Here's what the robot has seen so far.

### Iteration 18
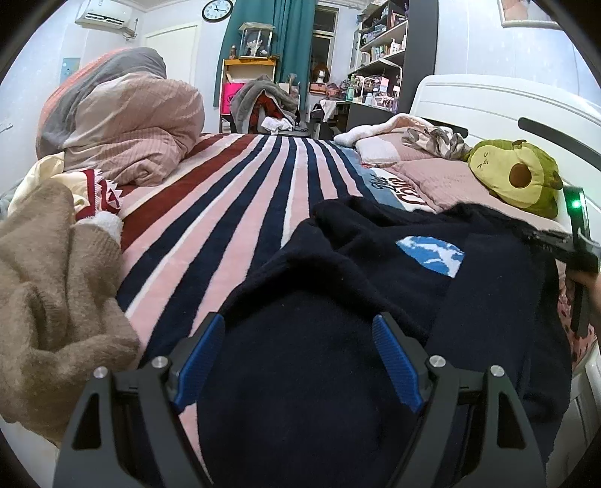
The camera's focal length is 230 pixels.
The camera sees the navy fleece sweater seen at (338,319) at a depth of 18.8 centimetres.
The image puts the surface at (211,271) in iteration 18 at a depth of 23.6 centimetres.

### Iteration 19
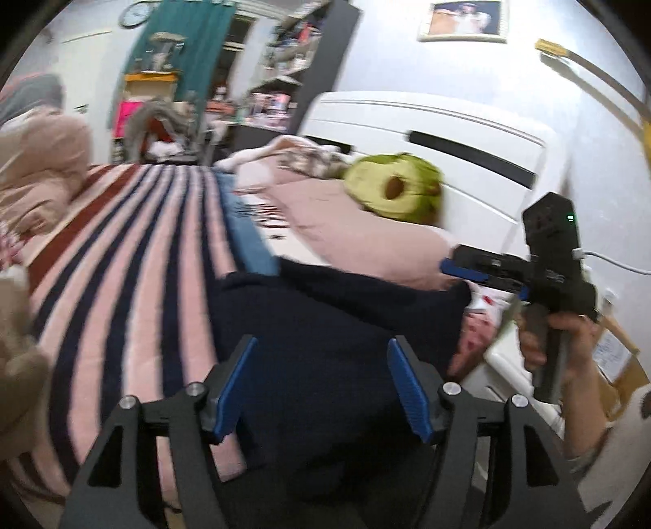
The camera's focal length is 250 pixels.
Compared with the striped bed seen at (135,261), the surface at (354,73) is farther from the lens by 86.6 centimetres.

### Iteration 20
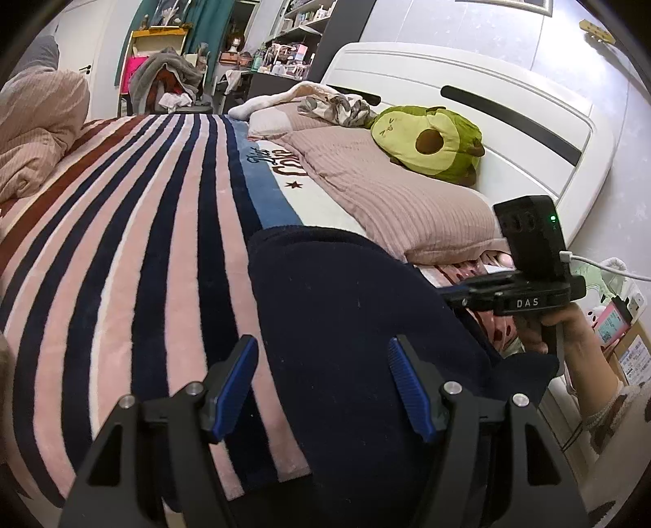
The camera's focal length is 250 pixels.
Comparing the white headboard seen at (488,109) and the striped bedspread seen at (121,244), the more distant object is the white headboard.
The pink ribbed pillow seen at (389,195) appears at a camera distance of 39.1 centimetres.
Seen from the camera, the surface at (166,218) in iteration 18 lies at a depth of 31.9 centimetres.
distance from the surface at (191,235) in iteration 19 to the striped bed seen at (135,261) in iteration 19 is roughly 16.4 centimetres
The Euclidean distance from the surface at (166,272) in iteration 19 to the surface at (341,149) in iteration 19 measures 105.7 centimetres.
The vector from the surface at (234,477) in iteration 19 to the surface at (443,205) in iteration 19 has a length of 85.0 centimetres.
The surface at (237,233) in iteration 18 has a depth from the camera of 30.9 centimetres.
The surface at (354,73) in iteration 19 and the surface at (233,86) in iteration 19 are 185.5 centimetres apart.
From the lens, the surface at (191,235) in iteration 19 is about 49.9 centimetres away.
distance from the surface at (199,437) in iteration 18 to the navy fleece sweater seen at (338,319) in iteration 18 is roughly 14.3 centimetres
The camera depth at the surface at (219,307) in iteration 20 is 21.5 centimetres.
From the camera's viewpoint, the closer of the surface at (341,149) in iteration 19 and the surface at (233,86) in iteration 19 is the surface at (341,149) in iteration 19.
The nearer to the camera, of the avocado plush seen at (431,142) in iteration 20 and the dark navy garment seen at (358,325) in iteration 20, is the dark navy garment.
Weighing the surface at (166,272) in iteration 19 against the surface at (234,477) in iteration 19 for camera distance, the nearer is the surface at (234,477) in iteration 19.
